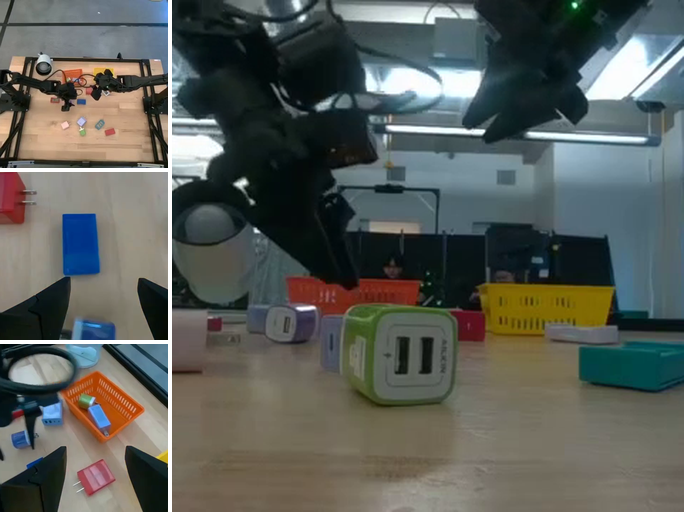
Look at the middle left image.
Along the gripper's axis, how far is the flat blue block at (81, 243) ahead of the jaws? about 4.5 cm
Where does the flat blue block at (81, 243) sit laterally compared with the fingertips? left: 1.9 cm
Which vertical adjustment, up or down in the camera picture, aims the jaws straight at the flat blue block at (81, 243)? up
